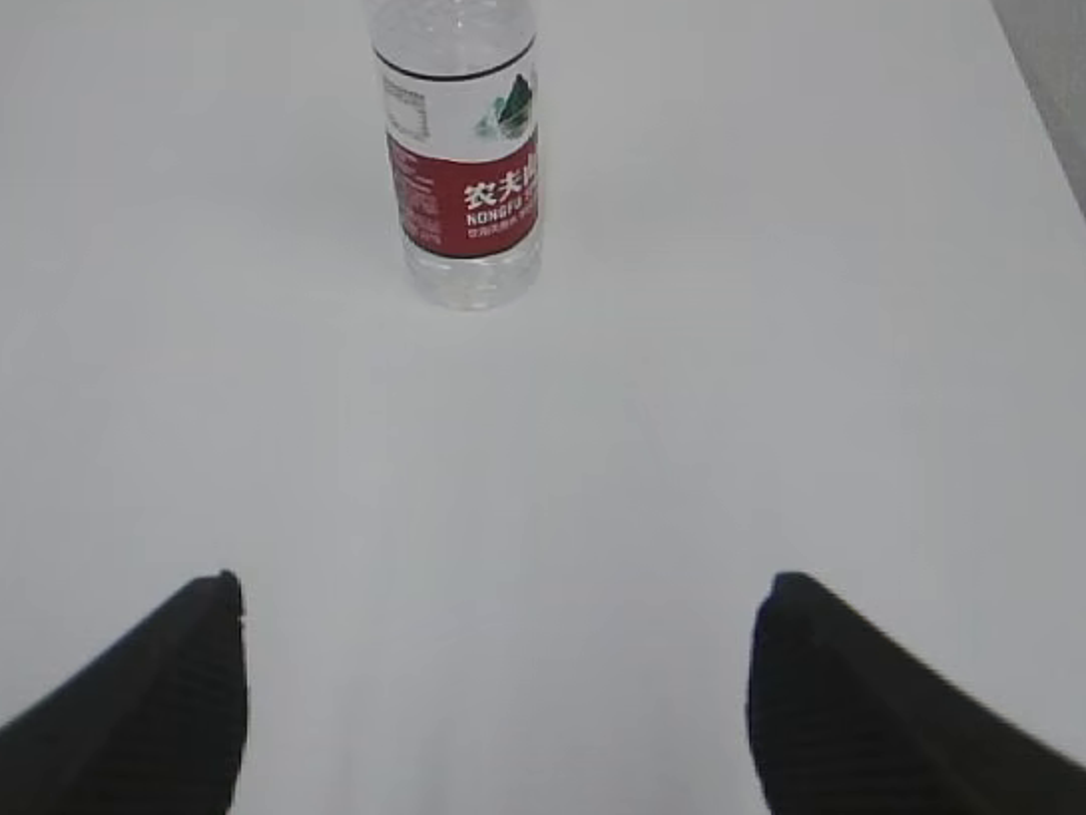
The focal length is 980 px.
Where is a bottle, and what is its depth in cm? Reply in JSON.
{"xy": [449, 22], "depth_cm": 33.9}
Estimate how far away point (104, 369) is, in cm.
42.9
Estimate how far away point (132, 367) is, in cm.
42.9
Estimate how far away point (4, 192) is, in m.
0.502
